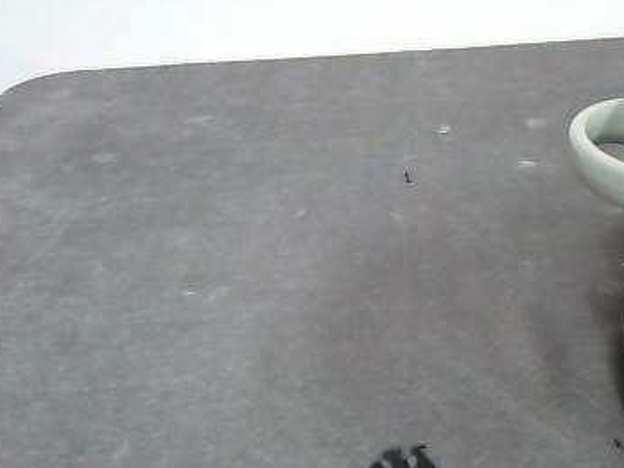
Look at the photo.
**Question:** Who is nearer to the camera, point [488, 86] or point [445, 348]? Reply in plain English.
**Answer:** Point [445, 348] is closer.

**Question:** What depth would a depth sensor at the camera report for point [182, 180] (cm)? Reply in plain English.
**Answer:** Roughly 54.6 cm from the viewpoint.

**Question:** Estimate the distance between the camera and point [558, 458]. [cm] Reply in plain English.
**Answer:** It's about 28.1 cm away.

**Question:** How far does point [511, 76] lie from the point of view of this shot (cm)? Reply in plain English.
**Answer:** Maybe 66.6 cm.

**Question:** How far from the camera would you say point [164, 119] is (cm)? Reply in plain English.
**Answer:** Maybe 65.8 cm.

**Question:** Camera-to-point [494, 153] range (cm)? Reply in plain English.
**Answer:** Estimated at 53.1 cm.

**Question:** Distance, point [494, 153] to point [164, 119] (cm)? Reply in plain English.
**Answer:** Straight line: 26.6 cm.

**Question:** Please determine how far apart point [558, 458] and point [488, 86] are. [cm] Reply in plain English.
**Answer:** They're about 42.1 cm apart.

